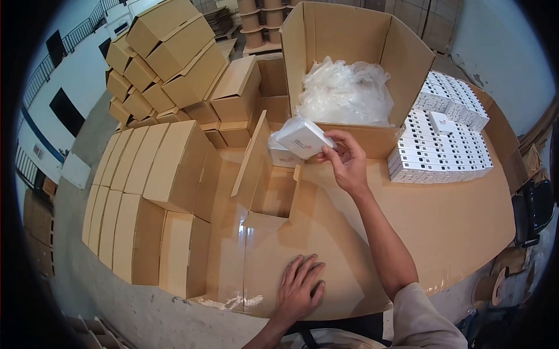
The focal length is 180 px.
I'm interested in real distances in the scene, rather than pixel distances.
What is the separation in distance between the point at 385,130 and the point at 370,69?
0.215 m

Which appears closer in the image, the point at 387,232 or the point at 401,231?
the point at 387,232

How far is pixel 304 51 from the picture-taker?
515mm

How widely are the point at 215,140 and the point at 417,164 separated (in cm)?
58.9

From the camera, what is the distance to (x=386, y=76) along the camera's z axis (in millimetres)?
464

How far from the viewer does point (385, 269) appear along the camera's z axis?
27.7cm

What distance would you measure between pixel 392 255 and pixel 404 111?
344mm

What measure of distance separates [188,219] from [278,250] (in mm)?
232

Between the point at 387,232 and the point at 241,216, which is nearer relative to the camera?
the point at 387,232

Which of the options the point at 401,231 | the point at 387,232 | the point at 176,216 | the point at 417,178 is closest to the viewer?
the point at 387,232

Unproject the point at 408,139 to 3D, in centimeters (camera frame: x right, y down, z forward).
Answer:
(35.3, -7.1, 45.2)

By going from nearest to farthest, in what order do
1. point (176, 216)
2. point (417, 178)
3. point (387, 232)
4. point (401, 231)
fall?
1. point (387, 232)
2. point (176, 216)
3. point (401, 231)
4. point (417, 178)

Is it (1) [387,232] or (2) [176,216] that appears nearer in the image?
(1) [387,232]

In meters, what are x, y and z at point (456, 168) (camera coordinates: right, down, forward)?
(0.531, 0.017, 0.390)

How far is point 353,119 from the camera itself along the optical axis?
1.353 ft

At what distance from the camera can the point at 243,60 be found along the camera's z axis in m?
0.503

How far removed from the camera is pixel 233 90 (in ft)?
1.355

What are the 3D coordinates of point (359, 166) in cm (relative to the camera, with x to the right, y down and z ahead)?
(12.9, 0.6, 32.2)

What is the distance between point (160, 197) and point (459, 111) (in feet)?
3.195

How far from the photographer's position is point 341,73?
50.1 centimetres

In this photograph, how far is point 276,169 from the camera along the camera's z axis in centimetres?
52.5

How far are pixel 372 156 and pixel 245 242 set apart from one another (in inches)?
16.41

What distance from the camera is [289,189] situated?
483mm
